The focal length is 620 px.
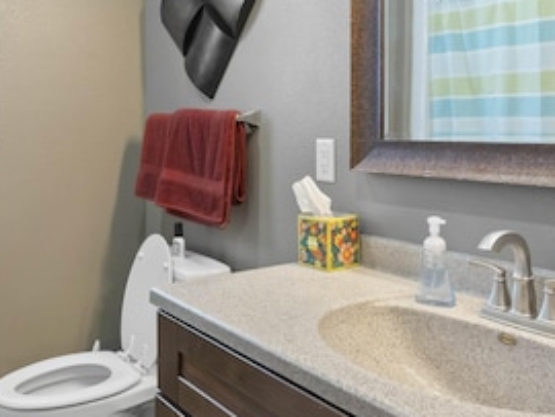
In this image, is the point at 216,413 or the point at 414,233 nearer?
the point at 216,413

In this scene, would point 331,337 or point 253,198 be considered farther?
point 253,198

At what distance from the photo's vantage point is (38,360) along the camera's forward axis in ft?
7.70

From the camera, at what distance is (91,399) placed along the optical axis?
1.79 m

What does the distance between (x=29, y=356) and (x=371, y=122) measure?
1600mm

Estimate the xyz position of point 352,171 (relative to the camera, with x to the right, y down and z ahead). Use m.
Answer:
(0.19, -0.10, 1.59)

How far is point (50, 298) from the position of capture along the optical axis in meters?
2.34

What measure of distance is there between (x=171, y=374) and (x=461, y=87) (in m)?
0.86

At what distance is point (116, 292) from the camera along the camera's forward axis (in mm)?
2515

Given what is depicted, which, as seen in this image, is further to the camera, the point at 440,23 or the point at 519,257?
the point at 440,23

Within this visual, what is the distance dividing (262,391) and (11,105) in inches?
63.5

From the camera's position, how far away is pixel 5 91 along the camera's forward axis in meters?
2.14

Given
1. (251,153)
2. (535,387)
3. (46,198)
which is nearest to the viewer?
(535,387)

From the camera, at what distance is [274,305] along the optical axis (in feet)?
4.05

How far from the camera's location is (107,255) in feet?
8.10

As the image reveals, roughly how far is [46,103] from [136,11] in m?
0.53

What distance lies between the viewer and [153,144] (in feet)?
7.02

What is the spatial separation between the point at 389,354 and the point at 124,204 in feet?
5.05

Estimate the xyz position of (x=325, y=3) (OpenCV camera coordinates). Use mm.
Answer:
(125, -548, 1610)

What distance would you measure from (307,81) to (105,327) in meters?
1.40

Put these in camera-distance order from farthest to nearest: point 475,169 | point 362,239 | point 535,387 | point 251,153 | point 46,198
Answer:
point 46,198 → point 251,153 → point 362,239 → point 475,169 → point 535,387

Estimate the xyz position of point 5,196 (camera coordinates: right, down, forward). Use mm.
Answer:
(-995, -49, 2194)

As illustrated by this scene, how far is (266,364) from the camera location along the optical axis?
3.35 feet
